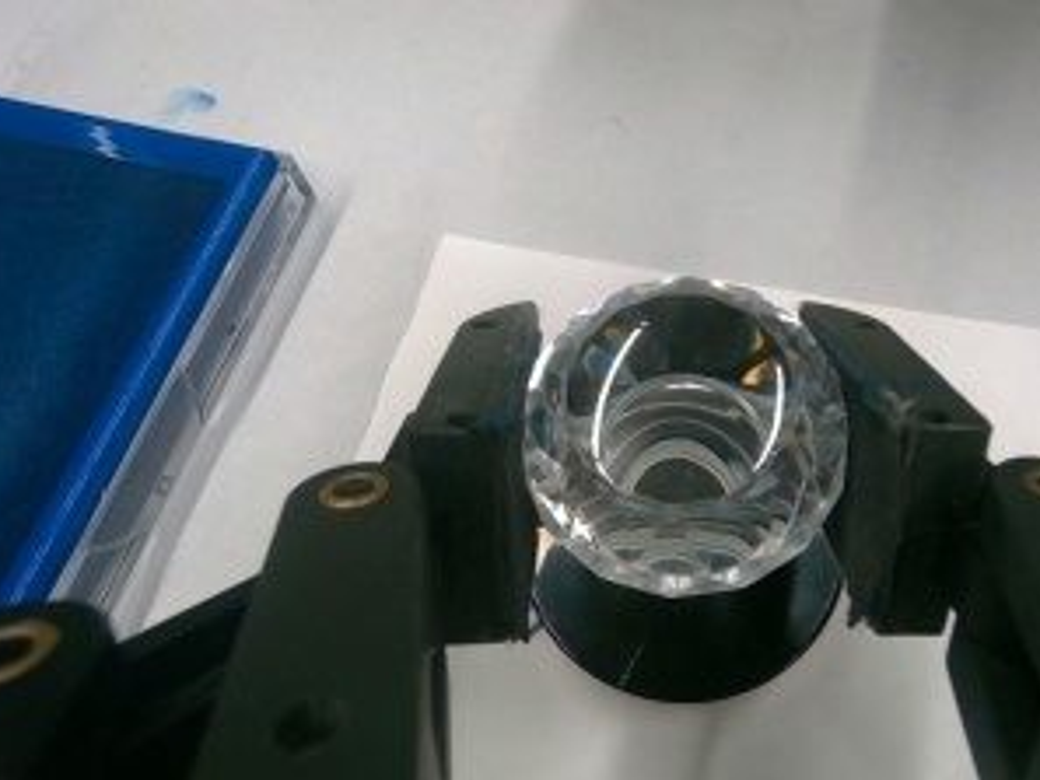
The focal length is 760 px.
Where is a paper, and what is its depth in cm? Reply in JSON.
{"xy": [828, 757], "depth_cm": 12.4}
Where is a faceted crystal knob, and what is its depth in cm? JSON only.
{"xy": [684, 442], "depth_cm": 9.4}
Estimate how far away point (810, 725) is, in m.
0.12
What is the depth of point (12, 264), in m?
0.15
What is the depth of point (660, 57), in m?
0.18
